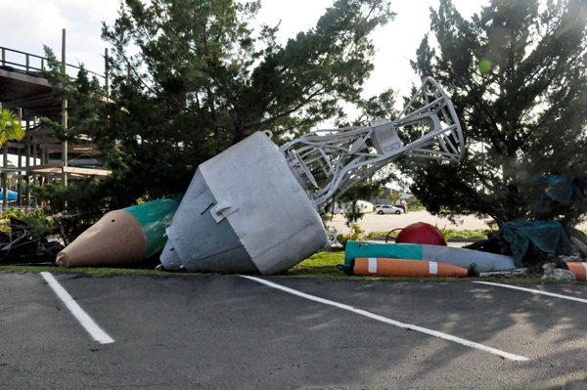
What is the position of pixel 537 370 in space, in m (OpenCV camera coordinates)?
(2.11, 1.52, 3.78)

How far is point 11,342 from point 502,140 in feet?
36.2

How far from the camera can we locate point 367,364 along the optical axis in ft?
12.9

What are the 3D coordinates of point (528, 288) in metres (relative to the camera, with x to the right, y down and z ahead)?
(3.96, 1.58, 7.34)

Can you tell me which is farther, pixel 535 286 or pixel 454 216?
pixel 454 216

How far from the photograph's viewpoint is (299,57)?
11.1 m

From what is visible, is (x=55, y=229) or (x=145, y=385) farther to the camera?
(x=55, y=229)

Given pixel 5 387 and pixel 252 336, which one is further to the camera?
pixel 252 336

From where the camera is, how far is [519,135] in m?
10.9

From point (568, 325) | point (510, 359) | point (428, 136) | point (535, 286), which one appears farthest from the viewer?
point (428, 136)

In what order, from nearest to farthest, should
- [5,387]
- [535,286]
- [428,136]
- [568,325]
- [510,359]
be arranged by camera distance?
[5,387], [510,359], [568,325], [535,286], [428,136]

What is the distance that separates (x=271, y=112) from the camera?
12086 millimetres

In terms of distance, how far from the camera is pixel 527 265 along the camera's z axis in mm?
9133

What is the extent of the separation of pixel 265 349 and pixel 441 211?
9.68 m

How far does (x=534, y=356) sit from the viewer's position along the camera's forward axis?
414cm

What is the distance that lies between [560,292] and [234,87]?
847 cm

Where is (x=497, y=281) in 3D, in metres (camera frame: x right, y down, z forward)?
(3.78, 1.59, 8.09)

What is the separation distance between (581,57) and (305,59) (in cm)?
676

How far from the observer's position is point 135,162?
484 inches

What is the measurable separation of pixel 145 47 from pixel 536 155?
36.1ft

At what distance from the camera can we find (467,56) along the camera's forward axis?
1141 cm

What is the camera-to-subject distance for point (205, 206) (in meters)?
8.32

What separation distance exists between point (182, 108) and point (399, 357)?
10235 millimetres
